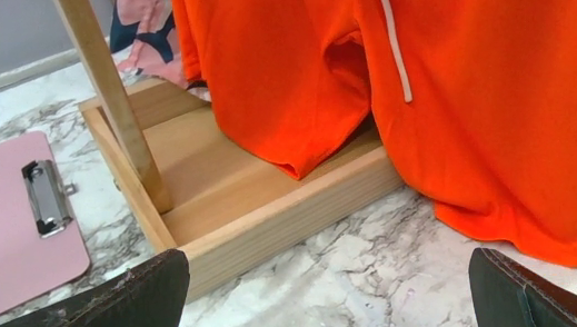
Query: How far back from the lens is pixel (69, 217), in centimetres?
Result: Estimated at 46.7 cm.
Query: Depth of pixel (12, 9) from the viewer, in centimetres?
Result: I'd say 64.0 cm.
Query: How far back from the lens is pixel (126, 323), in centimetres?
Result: 11.0 cm, roughly.
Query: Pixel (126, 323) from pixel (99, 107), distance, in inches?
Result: About 17.1 in.
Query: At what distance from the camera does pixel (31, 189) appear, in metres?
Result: 0.495 m or so.
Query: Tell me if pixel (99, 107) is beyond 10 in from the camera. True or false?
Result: True.
